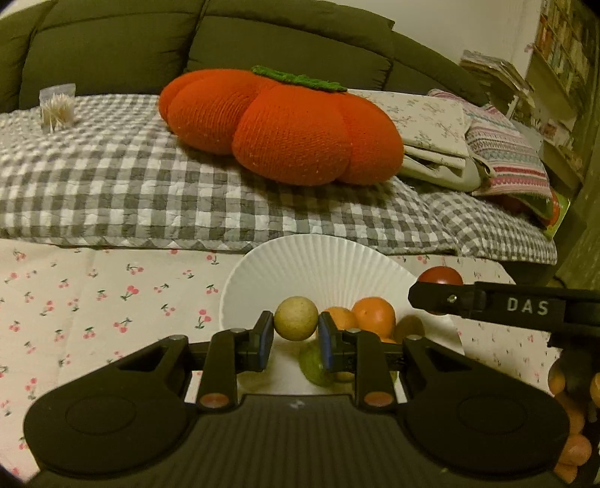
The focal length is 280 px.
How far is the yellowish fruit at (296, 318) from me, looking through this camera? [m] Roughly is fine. ~0.15 meters
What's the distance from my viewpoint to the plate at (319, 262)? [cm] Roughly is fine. ~27 centimeters
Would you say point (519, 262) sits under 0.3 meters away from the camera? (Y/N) N
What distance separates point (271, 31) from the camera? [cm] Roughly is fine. ~60 centimeters
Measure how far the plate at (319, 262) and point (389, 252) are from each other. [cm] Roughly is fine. ~12 centimeters
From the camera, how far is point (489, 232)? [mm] ~454 millimeters
